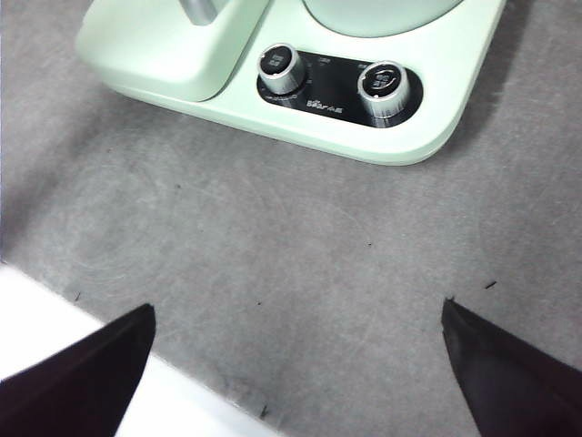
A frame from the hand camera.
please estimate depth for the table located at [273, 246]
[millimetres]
About 346 millimetres.
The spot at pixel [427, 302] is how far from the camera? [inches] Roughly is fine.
About 11 inches.
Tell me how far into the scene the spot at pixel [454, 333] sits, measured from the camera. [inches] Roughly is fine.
About 4 inches.
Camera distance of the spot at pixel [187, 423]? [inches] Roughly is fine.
About 13 inches.
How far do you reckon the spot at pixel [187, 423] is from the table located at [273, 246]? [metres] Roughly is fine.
About 0.15 metres.
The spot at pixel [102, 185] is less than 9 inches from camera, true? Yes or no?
No.
